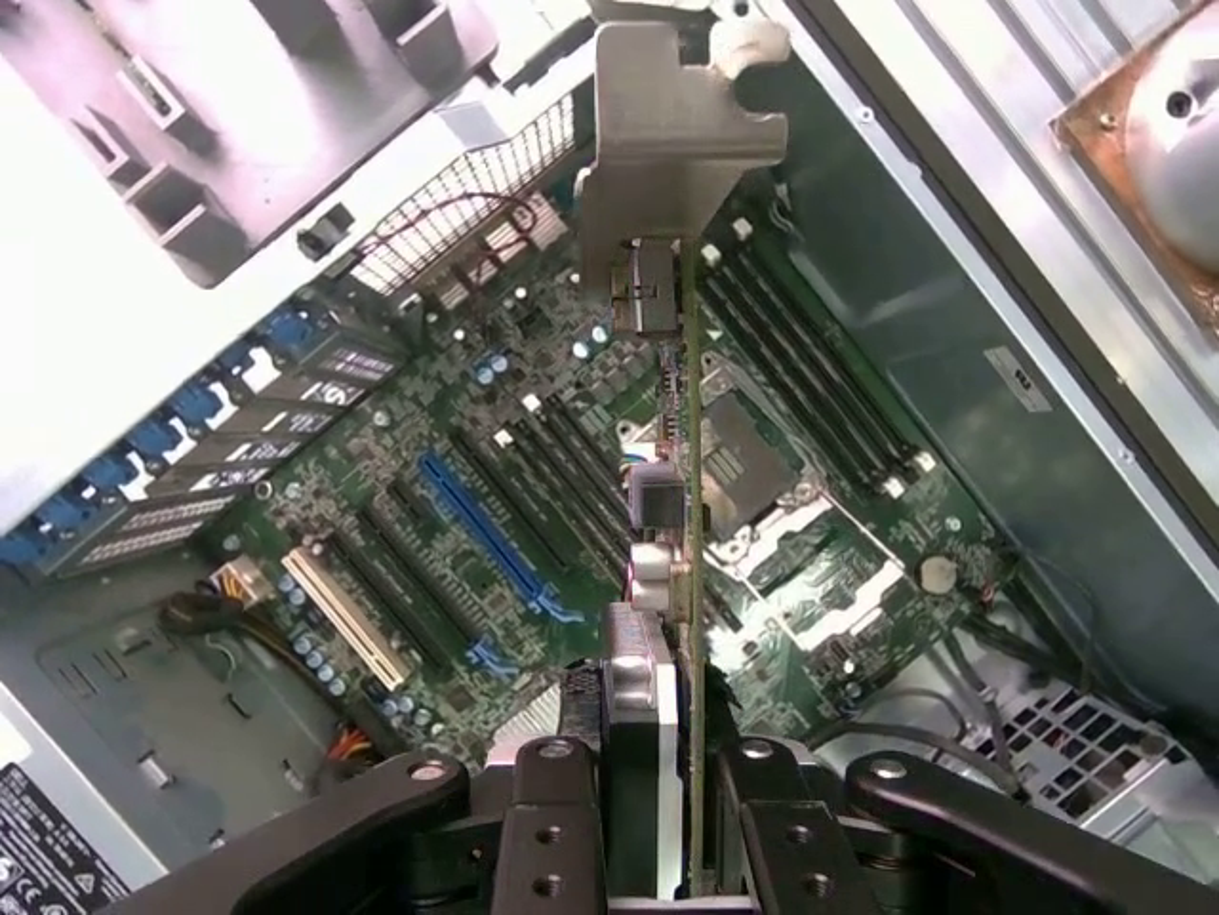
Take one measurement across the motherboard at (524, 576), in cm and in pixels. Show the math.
Physical size: about 32.1 cm
Edge pixels: (338, 703), (856, 351)
Size in pixels = sqrt((856 - 338)^2 + (703 - 351)^2) = 626 px
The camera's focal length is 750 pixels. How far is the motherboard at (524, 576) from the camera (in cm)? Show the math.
Distance = focal length * physical size / size in pixels = 750 * 32.1 / 626 = 38.5 cm
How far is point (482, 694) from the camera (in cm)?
38.7
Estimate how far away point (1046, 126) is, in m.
0.404
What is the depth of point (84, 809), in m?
0.240
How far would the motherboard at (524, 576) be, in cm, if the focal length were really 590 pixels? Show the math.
Distance = focal length * physical size / size in pixels = 590 * 32.1 / 626 = 30.3 cm
